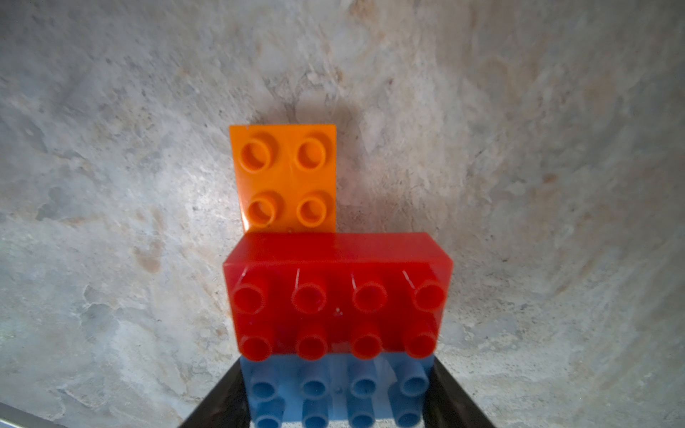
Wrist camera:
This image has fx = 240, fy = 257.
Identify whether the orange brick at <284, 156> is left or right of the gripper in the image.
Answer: left
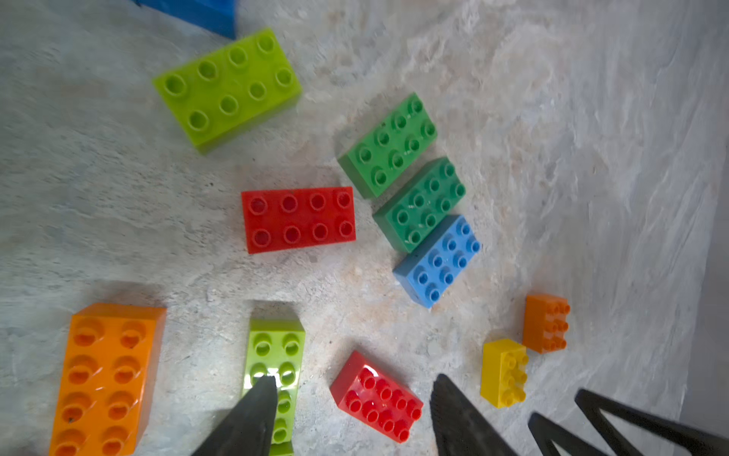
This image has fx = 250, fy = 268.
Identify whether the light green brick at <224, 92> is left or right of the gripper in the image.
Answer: left
